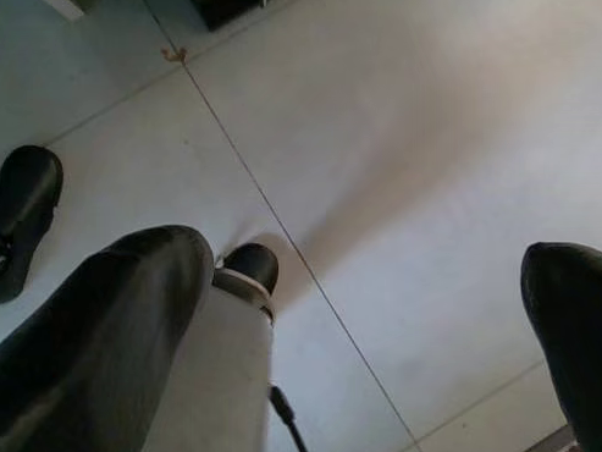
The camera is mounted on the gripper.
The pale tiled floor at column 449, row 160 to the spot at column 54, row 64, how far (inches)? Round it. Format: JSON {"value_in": 19}
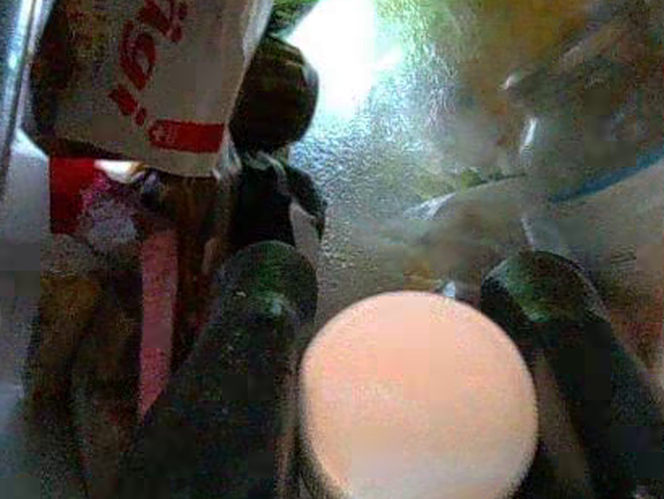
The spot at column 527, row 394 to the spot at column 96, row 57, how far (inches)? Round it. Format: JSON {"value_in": 12}
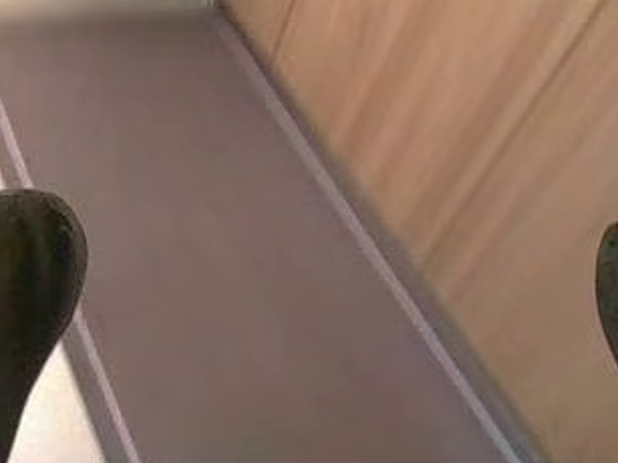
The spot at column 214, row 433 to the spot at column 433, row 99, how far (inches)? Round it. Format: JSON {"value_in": 20}
